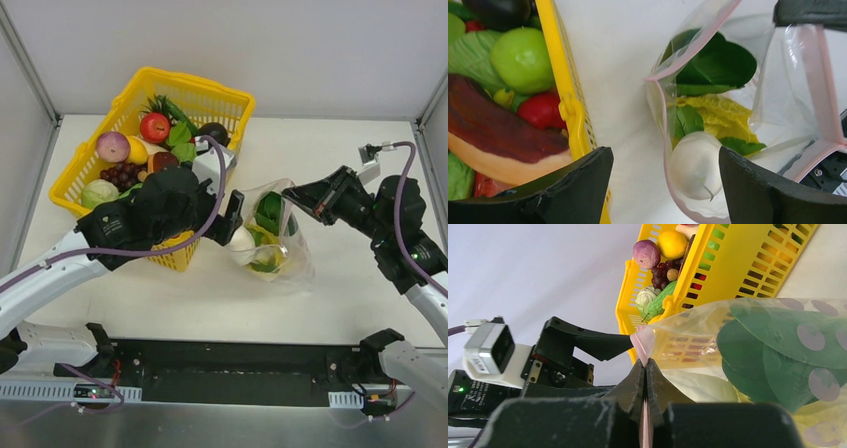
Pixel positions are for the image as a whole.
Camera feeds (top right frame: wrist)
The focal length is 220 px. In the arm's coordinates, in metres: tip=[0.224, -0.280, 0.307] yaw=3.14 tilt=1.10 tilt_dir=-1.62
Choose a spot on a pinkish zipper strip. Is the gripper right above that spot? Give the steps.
Pinkish zipper strip: at (822, 86)
Where the gripper would land: (653, 166)
Error right in the picture ~ 0.097 m
Error up in the picture ~ 0.038 m
Picture right, in the arm's axes = (cos(yaw), sin(yaw)) = (cos(3.14), sin(3.14)) = (-1.000, 0.002)
Picture up, in the arm's axes = (-sin(yaw), cos(yaw)) = (-0.002, -1.000)
Move = error right * picture right + error up * picture up = 0.097 * (-1.000, 0.002) + 0.038 * (-0.002, -1.000) = (-0.097, -0.038) m
New position = tip + move = (0.224, -0.280) + (-0.097, -0.038) = (0.127, -0.318) m
Length of the move = sqrt((-0.097)**2 + (-0.038)**2) = 0.104 m
Lined up (within 0.02 m)? 0.104 >= 0.02, so no
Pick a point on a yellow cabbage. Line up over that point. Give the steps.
Yellow cabbage: at (723, 117)
Where the gripper would land: (653, 166)
Error right in the picture ~ 0.090 m
Error up in the picture ~ 0.060 m
Picture right, in the arm's axes = (cos(yaw), sin(yaw)) = (cos(3.14), sin(3.14)) = (-1.000, 0.002)
Picture up, in the arm's axes = (-sin(yaw), cos(yaw)) = (-0.002, -1.000)
Move = error right * picture right + error up * picture up = 0.090 * (-1.000, 0.002) + 0.060 * (-0.002, -1.000) = (-0.090, -0.060) m
New position = tip + move = (0.224, -0.280) + (-0.090, -0.060) = (0.134, -0.340) m
Length of the move = sqrt((-0.090)**2 + (-0.060)**2) = 0.108 m
Lined up before the move (within 0.02 m)? 0.108 >= 0.02, so no
